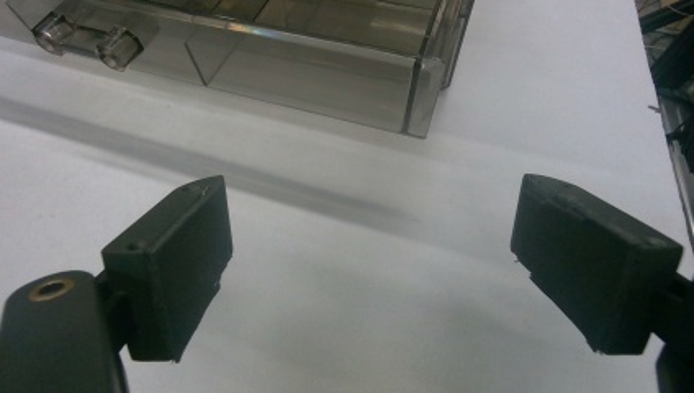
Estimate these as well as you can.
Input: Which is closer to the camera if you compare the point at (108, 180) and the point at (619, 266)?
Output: That's the point at (619, 266).
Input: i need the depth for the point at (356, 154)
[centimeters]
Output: That's 15 cm.
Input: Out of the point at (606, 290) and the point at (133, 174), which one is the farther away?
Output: The point at (133, 174) sits farther back.
